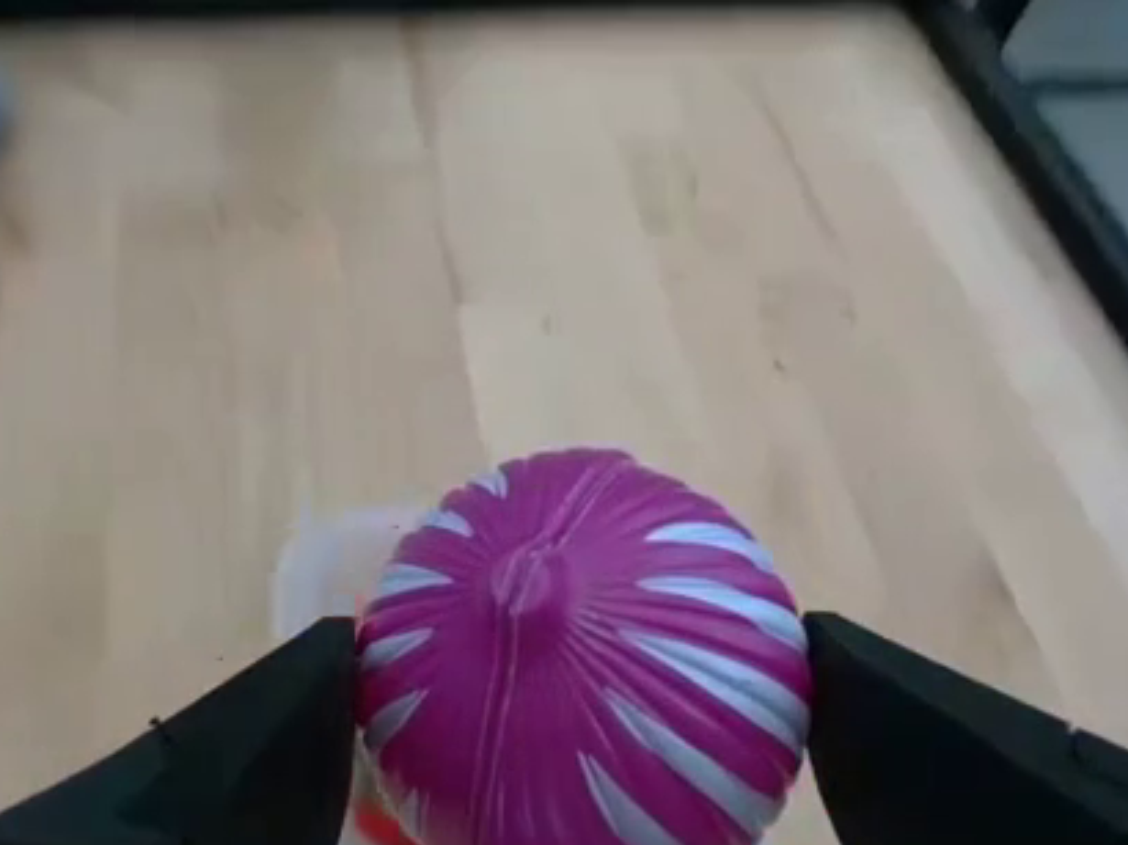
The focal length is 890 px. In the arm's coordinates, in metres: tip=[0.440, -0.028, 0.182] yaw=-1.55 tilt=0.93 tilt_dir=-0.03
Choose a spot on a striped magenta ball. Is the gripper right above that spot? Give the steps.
Striped magenta ball: pixel (581, 681)
Going straight down, the gripper lands at: (575, 651)
Error right in the picture ≈ -0.002 m
Error up in the picture ≈ -0.011 m
Picture right, in the arm's axes = (cos(yaw), sin(yaw)) = (cos(-1.55), sin(-1.55)) = (0.021, -1.000)
Picture up, in the arm's axes = (-sin(yaw), cos(yaw)) = (1.000, 0.021)
Move = error right × picture right + error up × picture up = -0.002 × (0.021, -1.000) + (-0.011) × (1.000, 0.021) = (-0.011, 0.002) m
New position = tip + move = (0.440, -0.028) + (-0.011, 0.002) = (0.429, -0.026) m
Distance to move = √((-0.011)² + 0.002²) = 0.011 m
Lined up (within 0.02 m)? 0.011 < 0.02, so yes
